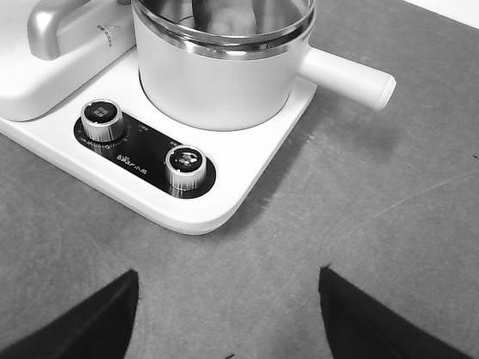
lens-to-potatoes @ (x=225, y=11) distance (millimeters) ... 323
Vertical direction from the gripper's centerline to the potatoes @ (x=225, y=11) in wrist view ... up
